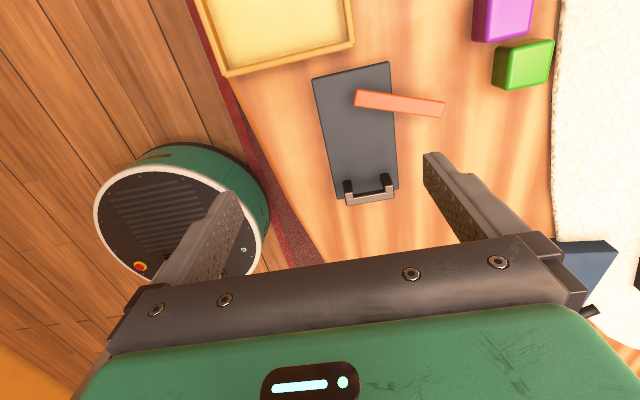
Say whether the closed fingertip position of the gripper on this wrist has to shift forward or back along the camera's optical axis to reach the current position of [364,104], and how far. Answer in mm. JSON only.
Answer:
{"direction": "forward", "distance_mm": 74}

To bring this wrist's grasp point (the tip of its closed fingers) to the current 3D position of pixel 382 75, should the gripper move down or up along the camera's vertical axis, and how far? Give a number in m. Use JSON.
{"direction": "up", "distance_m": 0.101}

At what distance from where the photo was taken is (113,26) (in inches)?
33.98

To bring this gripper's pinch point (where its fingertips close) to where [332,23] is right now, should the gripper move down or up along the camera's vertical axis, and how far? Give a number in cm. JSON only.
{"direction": "up", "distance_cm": 13.5}

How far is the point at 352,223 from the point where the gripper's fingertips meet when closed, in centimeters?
18.1

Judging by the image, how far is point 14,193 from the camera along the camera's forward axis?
120.3 cm

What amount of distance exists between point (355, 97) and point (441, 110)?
76mm

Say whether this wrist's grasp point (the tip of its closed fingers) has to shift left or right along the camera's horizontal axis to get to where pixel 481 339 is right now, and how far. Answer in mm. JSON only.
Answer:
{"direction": "right", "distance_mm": 26}

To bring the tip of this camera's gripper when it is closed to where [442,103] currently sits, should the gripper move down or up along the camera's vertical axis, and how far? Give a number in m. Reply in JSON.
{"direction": "up", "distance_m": 0.076}

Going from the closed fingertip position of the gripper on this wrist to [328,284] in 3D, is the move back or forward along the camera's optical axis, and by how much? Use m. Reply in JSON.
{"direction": "back", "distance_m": 0.092}

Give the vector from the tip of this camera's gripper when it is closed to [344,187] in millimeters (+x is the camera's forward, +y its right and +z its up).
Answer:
(118, 21, 5)

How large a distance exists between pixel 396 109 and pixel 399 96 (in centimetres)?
1.1

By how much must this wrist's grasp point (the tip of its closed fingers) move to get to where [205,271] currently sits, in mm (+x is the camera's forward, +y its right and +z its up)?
(-44, -55, -39)

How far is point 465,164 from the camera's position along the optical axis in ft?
0.963

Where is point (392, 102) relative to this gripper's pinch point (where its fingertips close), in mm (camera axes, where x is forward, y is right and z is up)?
(73, 58, 76)

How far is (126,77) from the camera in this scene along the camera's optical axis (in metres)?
0.942

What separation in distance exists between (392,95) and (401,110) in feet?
0.051

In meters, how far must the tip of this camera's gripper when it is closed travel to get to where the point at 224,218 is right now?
0.061

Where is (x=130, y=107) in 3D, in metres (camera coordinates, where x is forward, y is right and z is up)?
(0.997, -0.687, 0.335)

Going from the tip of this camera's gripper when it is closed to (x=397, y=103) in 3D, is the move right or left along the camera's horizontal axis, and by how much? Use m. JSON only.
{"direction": "right", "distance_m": 0.063}
